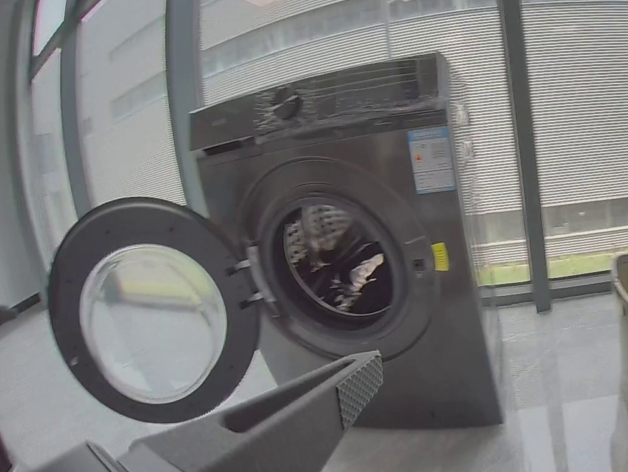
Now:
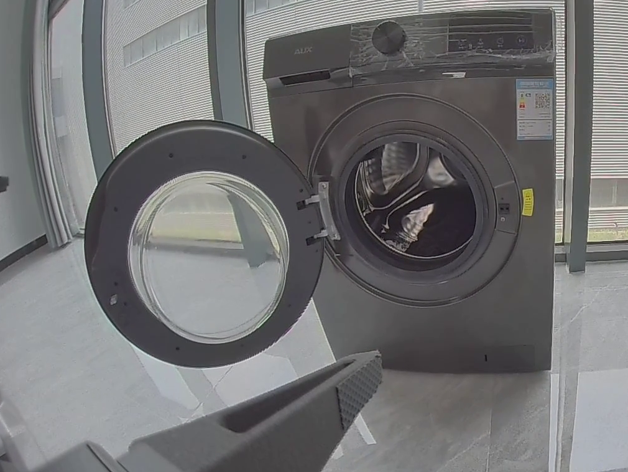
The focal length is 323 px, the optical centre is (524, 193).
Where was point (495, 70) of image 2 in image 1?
[386, 124]
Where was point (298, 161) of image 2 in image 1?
[226, 228]
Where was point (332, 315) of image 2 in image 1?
[279, 373]
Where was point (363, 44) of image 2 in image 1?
[265, 112]
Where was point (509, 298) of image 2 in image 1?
[442, 354]
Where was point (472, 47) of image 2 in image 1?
[360, 104]
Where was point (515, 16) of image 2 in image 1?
[401, 66]
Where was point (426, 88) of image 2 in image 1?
[325, 150]
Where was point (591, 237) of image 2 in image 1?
[559, 272]
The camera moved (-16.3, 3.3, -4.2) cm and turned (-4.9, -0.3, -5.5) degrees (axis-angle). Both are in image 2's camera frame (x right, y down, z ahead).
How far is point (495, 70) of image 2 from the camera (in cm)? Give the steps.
In image 1: (386, 124)
Lens distortion: too large to triangulate
Depth ≈ 54.3 cm
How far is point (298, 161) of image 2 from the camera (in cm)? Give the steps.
In image 1: (226, 228)
Lens distortion: too large to triangulate
Depth ≈ 58.6 cm
